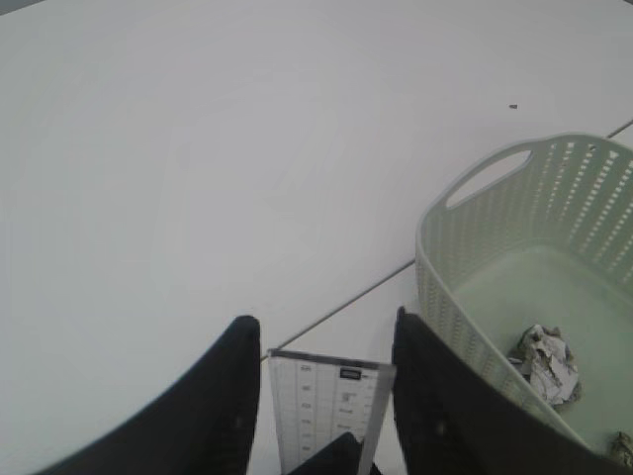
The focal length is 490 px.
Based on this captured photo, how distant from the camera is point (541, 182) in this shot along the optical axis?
1.033 feet

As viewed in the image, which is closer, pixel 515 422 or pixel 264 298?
pixel 515 422

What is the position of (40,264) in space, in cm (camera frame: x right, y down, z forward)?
(-20.9, 3.3, 37.0)

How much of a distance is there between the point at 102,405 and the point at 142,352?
0.123 feet

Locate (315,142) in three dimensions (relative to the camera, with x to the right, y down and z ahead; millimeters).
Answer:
(-2, -70, 433)

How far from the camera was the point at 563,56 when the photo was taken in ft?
1.598

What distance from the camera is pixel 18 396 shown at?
0.310m

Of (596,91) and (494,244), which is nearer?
(494,244)

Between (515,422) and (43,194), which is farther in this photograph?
(43,194)

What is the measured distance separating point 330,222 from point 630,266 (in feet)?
0.667

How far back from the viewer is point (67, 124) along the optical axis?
46.8cm

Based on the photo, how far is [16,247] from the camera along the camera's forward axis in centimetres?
38.2

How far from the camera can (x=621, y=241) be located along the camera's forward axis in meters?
0.315

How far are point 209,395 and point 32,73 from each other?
0.556 metres

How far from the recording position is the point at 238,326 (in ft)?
0.365

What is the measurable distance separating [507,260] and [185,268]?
232 millimetres

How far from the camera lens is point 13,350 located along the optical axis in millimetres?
329
